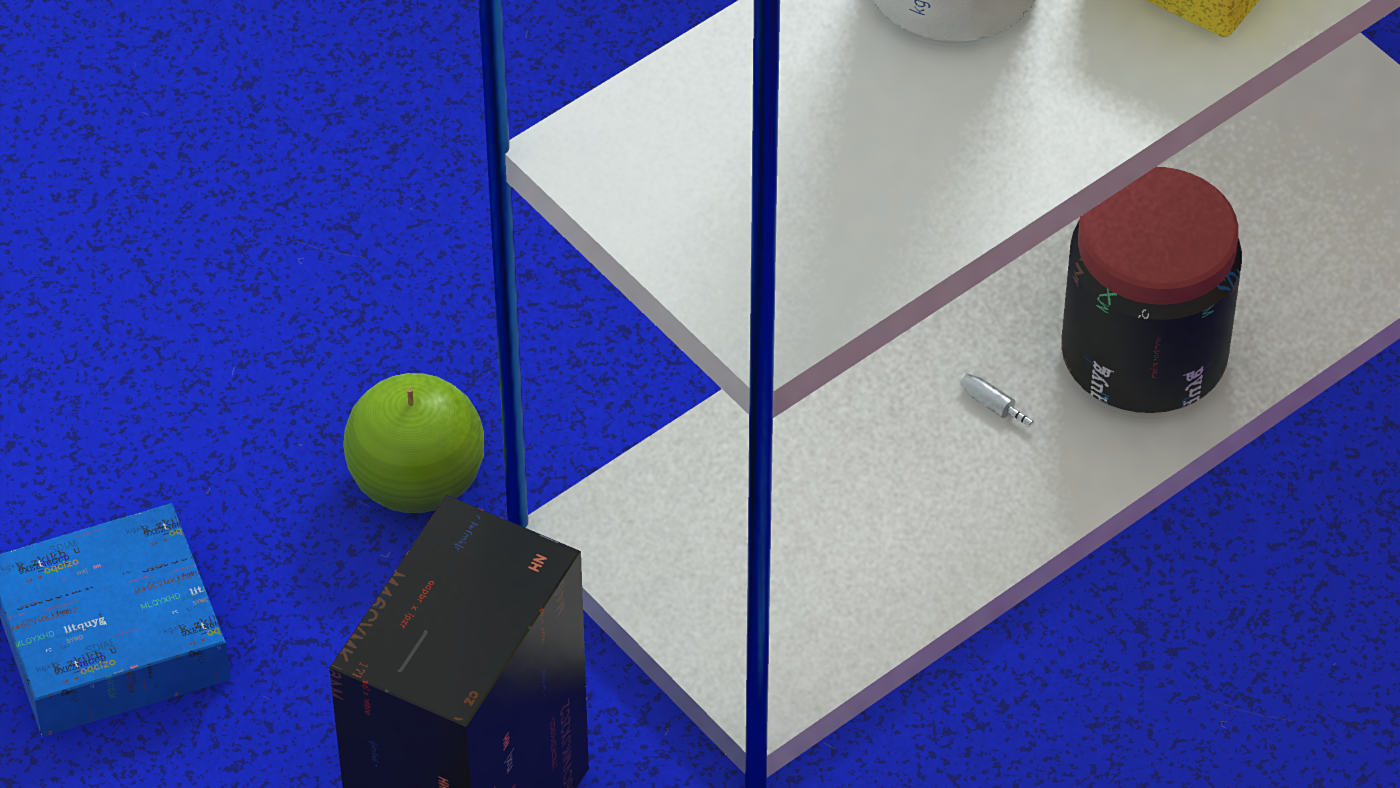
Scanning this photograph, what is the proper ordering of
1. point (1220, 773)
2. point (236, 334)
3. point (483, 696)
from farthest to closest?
1. point (236, 334)
2. point (1220, 773)
3. point (483, 696)

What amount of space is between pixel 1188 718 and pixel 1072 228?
0.272 metres

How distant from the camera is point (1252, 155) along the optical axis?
7.597 ft

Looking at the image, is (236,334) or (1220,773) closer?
(1220,773)

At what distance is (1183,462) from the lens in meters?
2.203

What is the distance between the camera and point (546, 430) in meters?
2.237

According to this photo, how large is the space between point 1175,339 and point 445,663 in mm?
407

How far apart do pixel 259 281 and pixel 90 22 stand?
190 mm

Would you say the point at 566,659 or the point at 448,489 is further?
the point at 448,489

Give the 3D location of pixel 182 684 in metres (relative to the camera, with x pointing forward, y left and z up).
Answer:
(2.140, 0.230, -0.129)

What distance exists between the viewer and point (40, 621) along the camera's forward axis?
84.01 inches

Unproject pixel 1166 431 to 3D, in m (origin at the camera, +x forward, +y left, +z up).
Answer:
(2.214, -0.215, -0.017)

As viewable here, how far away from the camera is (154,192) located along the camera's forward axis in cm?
232.5

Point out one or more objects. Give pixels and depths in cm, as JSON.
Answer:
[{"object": "box", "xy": [109, 620], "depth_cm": 213.4}]

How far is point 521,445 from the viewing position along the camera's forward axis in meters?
2.132

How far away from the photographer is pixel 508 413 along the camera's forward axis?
211.1cm

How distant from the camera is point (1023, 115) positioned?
6.516ft

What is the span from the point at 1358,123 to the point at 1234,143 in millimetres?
62
